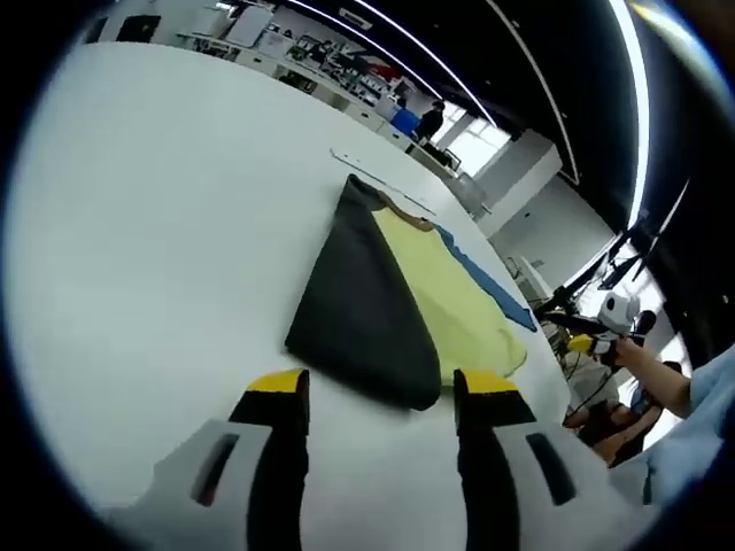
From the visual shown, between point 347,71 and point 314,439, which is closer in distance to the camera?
point 314,439

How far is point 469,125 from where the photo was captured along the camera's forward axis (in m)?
5.273

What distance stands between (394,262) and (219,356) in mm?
174

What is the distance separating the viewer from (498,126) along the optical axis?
4651mm

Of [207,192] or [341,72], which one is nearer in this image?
[207,192]

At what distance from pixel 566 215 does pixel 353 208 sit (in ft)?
17.598

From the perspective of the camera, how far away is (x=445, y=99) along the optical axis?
563.0 centimetres

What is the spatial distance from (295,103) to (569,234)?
5149 mm

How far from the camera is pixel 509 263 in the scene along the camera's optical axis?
2888 mm

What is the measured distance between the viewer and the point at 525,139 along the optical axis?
3498 millimetres

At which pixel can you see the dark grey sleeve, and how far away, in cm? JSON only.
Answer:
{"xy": [356, 299], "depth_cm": 17.4}

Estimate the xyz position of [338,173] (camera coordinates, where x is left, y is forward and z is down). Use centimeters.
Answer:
(6.3, 35.0, -14.7)

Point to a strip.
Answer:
(379, 172)

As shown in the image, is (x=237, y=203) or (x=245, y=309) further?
(x=237, y=203)

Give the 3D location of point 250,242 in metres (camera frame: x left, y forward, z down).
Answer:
(0.094, 0.160, -0.020)

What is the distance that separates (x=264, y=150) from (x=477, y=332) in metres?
0.349

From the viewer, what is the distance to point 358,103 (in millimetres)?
1976

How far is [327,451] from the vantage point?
0.100m

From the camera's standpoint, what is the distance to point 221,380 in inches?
3.59
